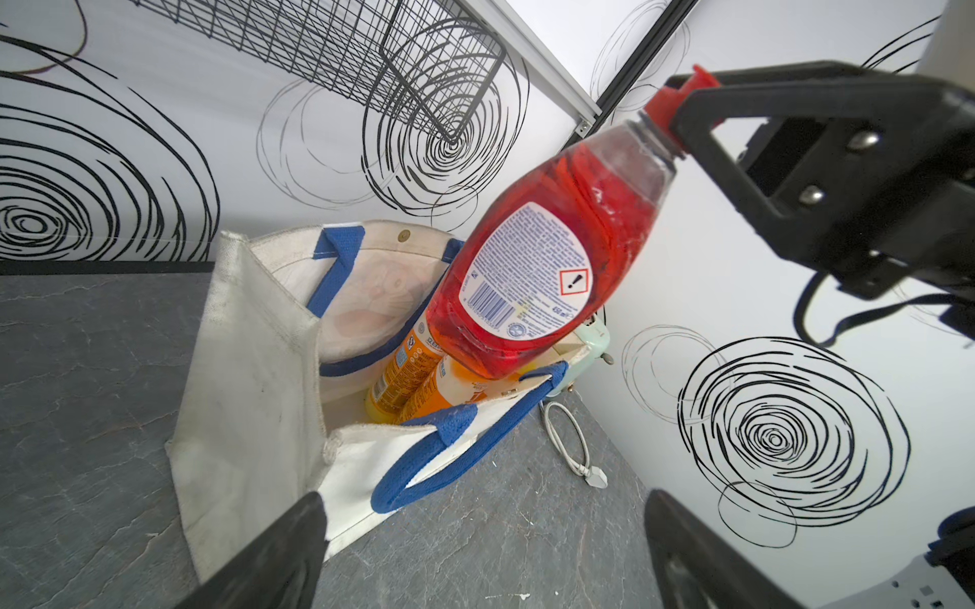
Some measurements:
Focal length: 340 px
> With x counting up from the image's left edge, would assigning the red bottle seen at (x=553, y=246)'s x to the blue handle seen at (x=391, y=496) by mistake give an x that is too large or too small?
[A] too large
[B] too small
[A] too large
> To bring the blue handle into the middle of the view after focusing on the red bottle seen at (x=553, y=246), should I tell the operator to pan right or left?
[A] right
[B] left
[B] left
> If the photo is trimmed a little at a time from the bottom, which of the blue handle or the red bottle seen at (x=553, y=246) gets cut off first?
[A] the blue handle
[B] the red bottle
[A] the blue handle
> Scrolling through this picture from its lower end, which of the red bottle seen at (x=553, y=246) or the blue handle do you come across first?
[A] the red bottle
[B] the blue handle
[B] the blue handle
